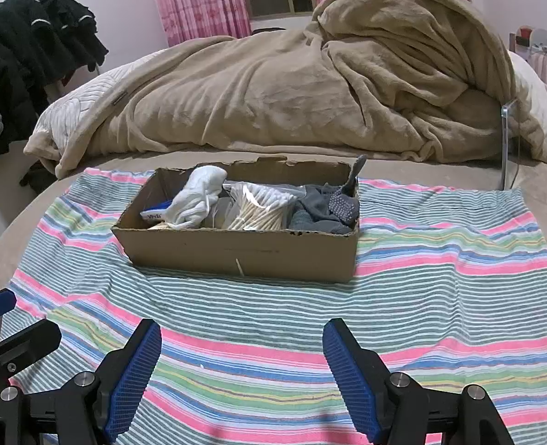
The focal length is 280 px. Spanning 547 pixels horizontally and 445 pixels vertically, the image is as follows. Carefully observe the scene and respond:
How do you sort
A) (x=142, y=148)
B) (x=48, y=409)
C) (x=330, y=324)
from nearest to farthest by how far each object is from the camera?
(x=48, y=409) → (x=330, y=324) → (x=142, y=148)

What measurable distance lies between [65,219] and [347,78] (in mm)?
583

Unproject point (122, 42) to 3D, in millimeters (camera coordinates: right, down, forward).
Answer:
(-1314, -1704, 1958)

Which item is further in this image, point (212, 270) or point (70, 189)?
point (70, 189)

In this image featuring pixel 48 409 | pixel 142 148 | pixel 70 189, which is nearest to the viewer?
pixel 48 409

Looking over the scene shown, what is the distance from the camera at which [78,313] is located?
0.815 ft

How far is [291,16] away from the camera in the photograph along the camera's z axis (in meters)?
2.310

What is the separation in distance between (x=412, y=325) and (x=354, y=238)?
0.094 m

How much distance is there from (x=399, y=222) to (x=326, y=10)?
1.692 ft

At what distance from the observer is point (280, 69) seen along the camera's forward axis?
1.706ft

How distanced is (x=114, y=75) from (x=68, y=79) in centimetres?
117.7

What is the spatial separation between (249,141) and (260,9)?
2.666 m

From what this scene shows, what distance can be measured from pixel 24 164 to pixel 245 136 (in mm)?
1702

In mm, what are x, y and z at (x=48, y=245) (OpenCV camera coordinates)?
(-362, 30, 354)

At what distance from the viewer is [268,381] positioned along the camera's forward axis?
0.205 meters

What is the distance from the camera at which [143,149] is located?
2.078 feet

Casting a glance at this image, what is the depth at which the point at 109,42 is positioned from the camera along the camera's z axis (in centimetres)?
181.7

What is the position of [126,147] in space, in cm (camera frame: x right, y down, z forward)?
(-36.8, -19.9, 63.8)

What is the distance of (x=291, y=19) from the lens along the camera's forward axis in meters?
2.294

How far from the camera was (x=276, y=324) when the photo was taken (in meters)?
0.239

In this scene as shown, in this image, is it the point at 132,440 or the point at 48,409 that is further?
the point at 132,440

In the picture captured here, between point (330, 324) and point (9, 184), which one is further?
point (9, 184)

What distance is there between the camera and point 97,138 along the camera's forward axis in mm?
614
